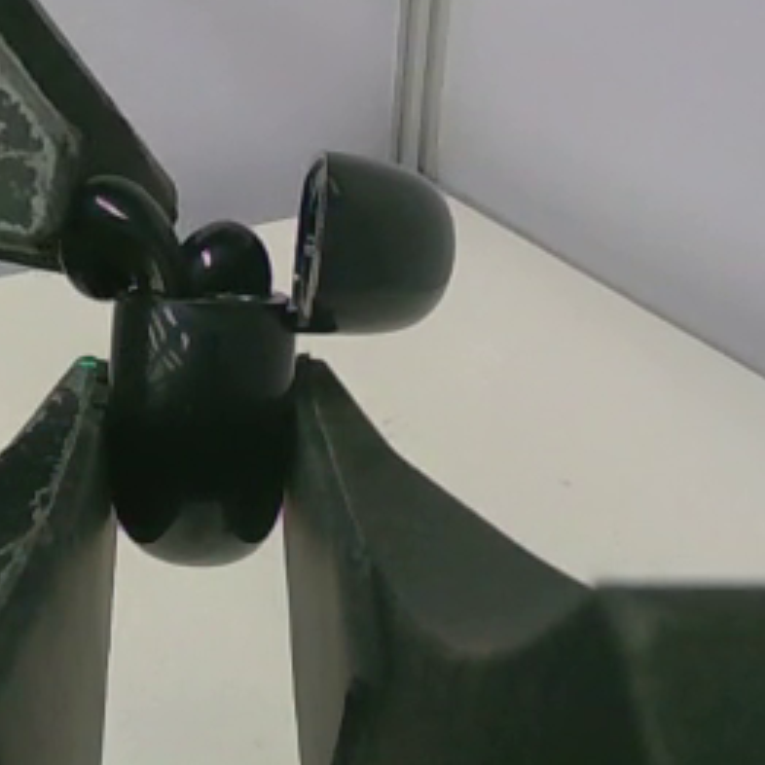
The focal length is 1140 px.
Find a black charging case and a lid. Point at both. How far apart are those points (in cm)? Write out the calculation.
Black charging case: pixel (205, 430), depth: about 12.0 cm
Lid: pixel (378, 240), depth: about 11.8 cm
Gap across the image: about 2.7 cm
Depth gap = 12.0 - 11.8 = 0.2 cm
Straight-line distance = sqrt(gap across the image^2 + depth gap^2) = sqrt(2.7^2 + 0.2^2) = 2.7 cm
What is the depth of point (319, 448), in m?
0.110
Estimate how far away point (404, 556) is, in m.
0.084
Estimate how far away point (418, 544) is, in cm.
8.7
